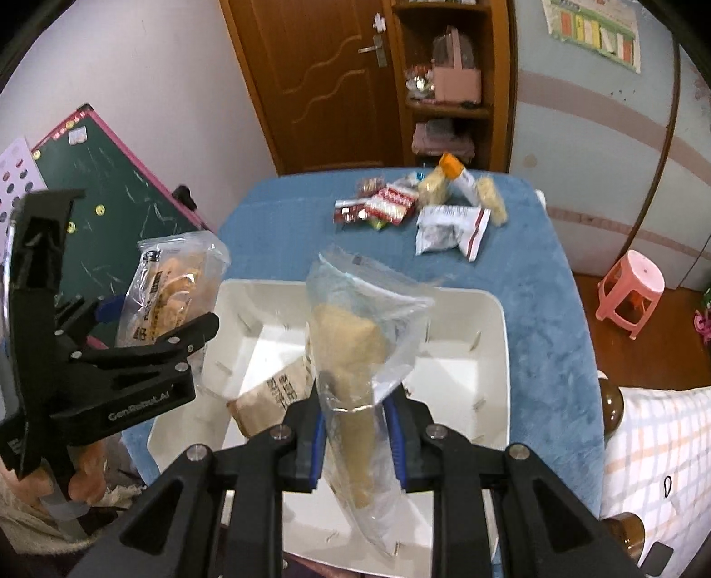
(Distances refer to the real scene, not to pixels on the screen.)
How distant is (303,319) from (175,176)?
1089 mm

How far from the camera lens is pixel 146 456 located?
25.2 cm

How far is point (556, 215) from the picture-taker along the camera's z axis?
90.4 centimetres

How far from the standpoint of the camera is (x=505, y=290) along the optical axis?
13.13 inches

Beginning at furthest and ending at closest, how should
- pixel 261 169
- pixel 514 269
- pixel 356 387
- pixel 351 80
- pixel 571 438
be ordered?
pixel 261 169, pixel 351 80, pixel 514 269, pixel 571 438, pixel 356 387

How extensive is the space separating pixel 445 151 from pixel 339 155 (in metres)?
0.763

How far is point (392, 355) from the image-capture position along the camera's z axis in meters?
0.092

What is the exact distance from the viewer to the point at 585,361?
9.67 inches

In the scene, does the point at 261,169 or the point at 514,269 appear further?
the point at 261,169

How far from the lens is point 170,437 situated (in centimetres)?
21.4

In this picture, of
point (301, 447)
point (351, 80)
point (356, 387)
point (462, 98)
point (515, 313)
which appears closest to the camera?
point (301, 447)

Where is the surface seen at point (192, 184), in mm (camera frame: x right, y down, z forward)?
(-750, -496, 1060)

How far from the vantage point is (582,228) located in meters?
0.895

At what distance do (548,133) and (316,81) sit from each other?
3.946ft

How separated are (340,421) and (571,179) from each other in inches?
45.77

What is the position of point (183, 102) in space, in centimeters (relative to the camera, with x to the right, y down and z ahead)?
(-77.8, -86.9, 87.1)

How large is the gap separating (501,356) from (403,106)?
149.2cm

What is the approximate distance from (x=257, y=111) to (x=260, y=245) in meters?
1.442

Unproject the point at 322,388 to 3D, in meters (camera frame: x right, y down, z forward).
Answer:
(-0.012, 0.037, 0.098)

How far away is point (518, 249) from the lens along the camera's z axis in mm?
375

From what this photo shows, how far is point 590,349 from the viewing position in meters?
0.253
